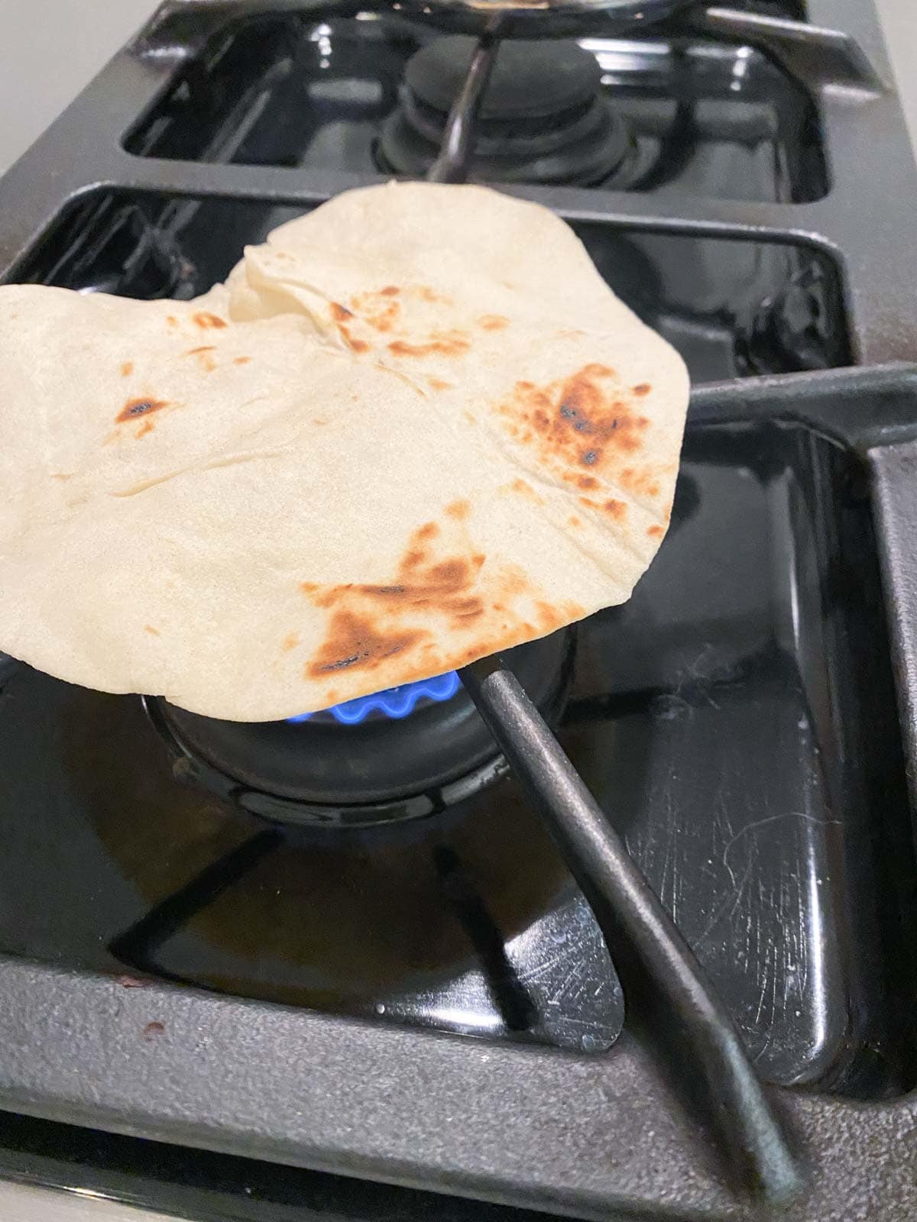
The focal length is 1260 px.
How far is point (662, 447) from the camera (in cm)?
30.9
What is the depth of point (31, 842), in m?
0.29
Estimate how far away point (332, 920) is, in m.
0.28
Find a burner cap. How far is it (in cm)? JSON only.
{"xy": [358, 751], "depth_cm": 30.3}
